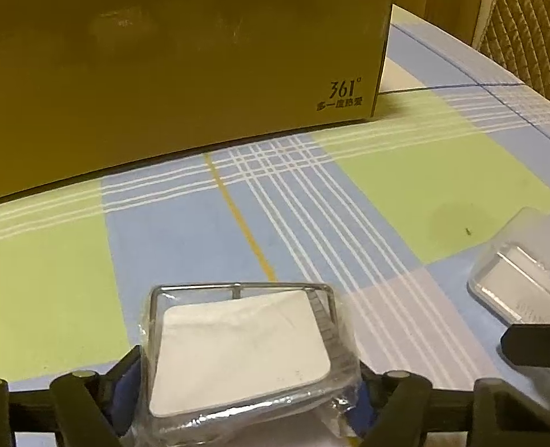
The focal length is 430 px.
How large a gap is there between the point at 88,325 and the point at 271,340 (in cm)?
9.4

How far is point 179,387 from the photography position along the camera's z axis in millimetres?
117

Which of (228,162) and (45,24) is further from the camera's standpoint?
(228,162)

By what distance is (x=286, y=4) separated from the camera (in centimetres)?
21.8

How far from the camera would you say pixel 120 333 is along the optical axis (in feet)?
0.567

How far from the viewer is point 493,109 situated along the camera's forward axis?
13.94 inches

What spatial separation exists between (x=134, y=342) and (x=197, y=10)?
167 millimetres

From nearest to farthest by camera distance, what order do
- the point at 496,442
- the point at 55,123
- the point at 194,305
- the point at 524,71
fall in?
the point at 496,442 → the point at 194,305 → the point at 55,123 → the point at 524,71

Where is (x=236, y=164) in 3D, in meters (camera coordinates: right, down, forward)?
(-0.024, -0.037, 0.264)

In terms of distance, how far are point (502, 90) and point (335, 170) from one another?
0.265 m

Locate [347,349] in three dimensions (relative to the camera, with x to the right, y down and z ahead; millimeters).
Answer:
(24, 40, 129)

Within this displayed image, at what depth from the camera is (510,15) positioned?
28.96 inches

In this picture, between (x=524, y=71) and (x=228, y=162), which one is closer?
(x=228, y=162)

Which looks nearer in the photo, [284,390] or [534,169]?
[284,390]

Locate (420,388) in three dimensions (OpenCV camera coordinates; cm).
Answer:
(3.6, 3.9, 9.3)

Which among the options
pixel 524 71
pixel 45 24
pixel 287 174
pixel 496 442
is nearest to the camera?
pixel 496 442

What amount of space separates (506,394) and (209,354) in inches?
3.44

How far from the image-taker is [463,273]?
209 mm

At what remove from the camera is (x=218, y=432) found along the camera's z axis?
4.35 inches

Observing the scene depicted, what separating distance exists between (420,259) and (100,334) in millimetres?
163

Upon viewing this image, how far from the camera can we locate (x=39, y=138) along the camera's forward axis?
0.678ft

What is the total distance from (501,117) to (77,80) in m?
0.344

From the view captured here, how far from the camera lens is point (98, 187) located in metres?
0.242
